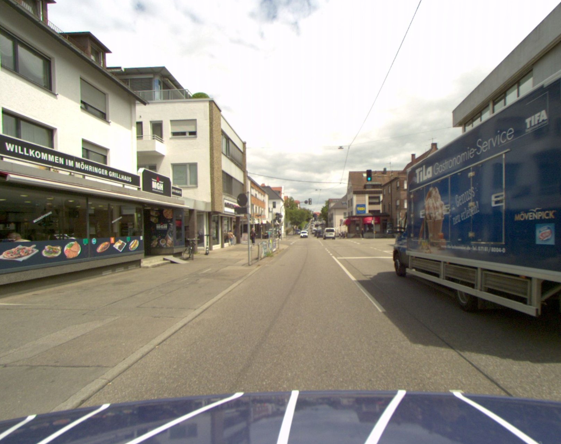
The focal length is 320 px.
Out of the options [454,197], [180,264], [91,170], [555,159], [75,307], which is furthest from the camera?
[180,264]

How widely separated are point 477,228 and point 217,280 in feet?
26.2

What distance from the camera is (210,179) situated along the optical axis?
2300cm

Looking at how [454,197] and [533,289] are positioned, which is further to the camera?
[454,197]

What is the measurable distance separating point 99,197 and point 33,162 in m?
2.02

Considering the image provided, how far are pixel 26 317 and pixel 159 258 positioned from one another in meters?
9.38

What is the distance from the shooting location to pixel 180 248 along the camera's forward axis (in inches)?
659

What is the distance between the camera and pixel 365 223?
55.3m

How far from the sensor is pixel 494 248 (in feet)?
14.6

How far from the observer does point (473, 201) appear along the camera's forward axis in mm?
5057

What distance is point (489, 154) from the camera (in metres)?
4.63

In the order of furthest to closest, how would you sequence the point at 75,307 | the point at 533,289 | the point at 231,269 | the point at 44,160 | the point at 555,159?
the point at 231,269 > the point at 44,160 > the point at 75,307 > the point at 533,289 > the point at 555,159

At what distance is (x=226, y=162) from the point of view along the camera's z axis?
87.9ft

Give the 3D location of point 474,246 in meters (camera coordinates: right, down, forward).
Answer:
(3.18, 0.40, 5.00)

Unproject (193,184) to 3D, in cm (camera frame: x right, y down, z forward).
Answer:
(-627, -266, 2326)

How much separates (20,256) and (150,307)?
3587mm

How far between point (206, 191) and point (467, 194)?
19.7 metres

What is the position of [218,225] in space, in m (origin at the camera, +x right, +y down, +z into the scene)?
(-5.15, 0.36, 26.75)

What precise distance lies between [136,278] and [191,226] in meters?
9.18

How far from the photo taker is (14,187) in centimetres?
727

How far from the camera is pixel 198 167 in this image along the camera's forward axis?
23064 mm

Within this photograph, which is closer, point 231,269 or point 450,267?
point 450,267

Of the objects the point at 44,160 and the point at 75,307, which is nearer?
the point at 75,307
